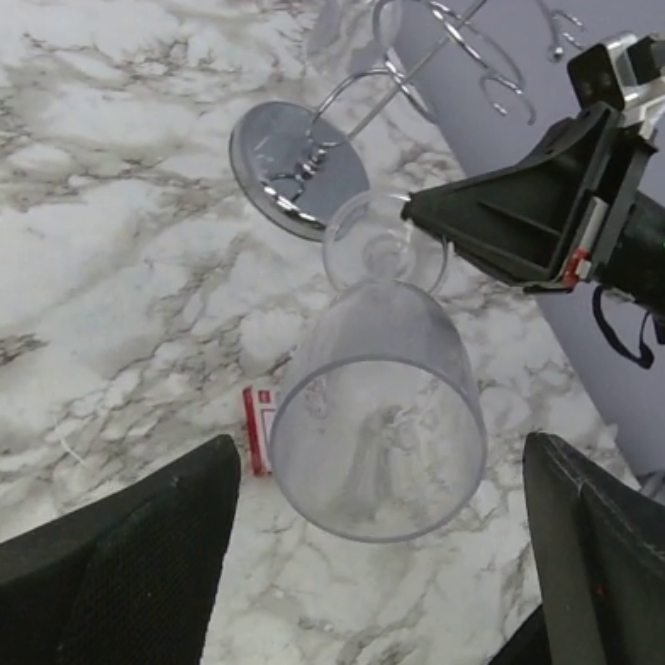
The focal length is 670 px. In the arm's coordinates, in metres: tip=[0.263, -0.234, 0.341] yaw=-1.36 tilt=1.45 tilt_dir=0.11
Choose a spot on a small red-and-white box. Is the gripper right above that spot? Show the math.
Small red-and-white box: pixel (262, 399)
Spot straight below the gripper: (35, 636)
Error right in the picture ~ 0.111 m
Error up in the picture ~ 0.178 m
Picture right, in the arm's axes = (cos(yaw), sin(yaw)) = (cos(-1.36), sin(-1.36)) = (0.209, -0.978)
Picture up, in the arm's axes = (-sin(yaw), cos(yaw)) = (0.978, 0.209)
Move = error right * picture right + error up * picture up = 0.111 * (0.209, -0.978) + 0.178 * (0.978, 0.209) = (0.197, -0.071) m
Target = tip + move = (0.263, -0.234) + (0.197, -0.071) = (0.460, -0.305) m
Distance to move = sqrt(0.197**2 + (-0.071)**2) = 0.209 m
Lined up (within 0.02 m)? 0.209 >= 0.02, so no
